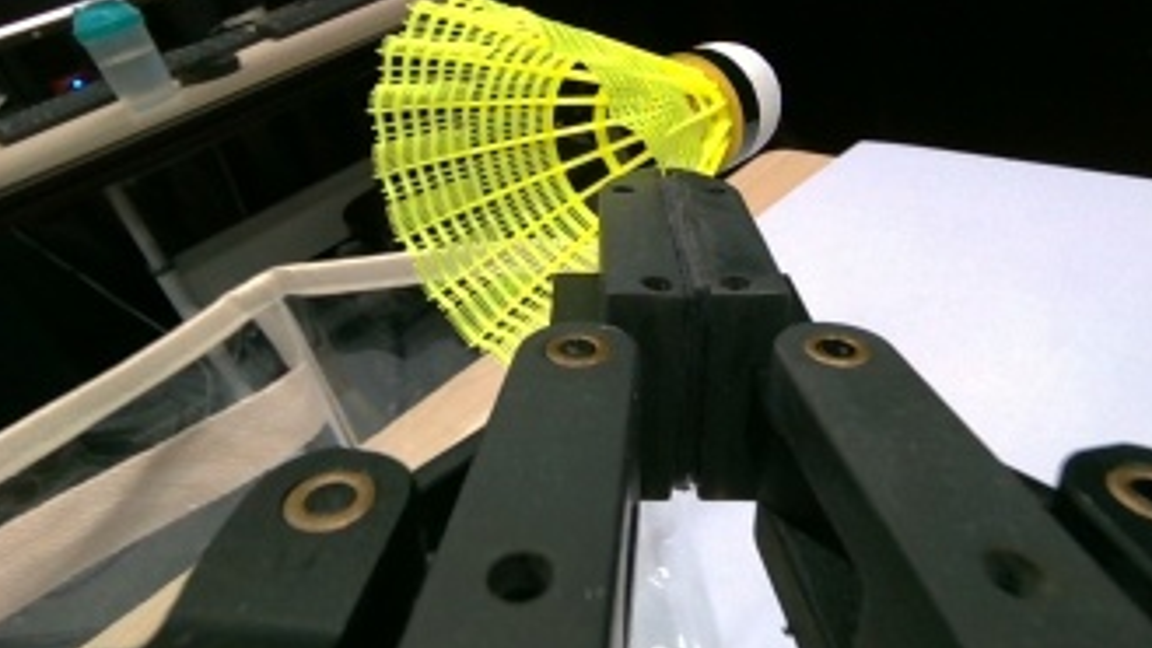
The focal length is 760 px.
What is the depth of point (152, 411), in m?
0.244
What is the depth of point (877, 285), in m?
0.485
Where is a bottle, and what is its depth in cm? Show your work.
Pixel: (124, 54)
Edges: (98, 66), (151, 39)
Span in the image = sqrt((151 - 98)^2 + (66 - 39)^2) = 59 px
Physical span ≈ 8.1 cm
Distance = focal length * physical span / span in the image = 760 * 8.1 / 59 = 104.3 cm
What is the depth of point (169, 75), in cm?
114.5
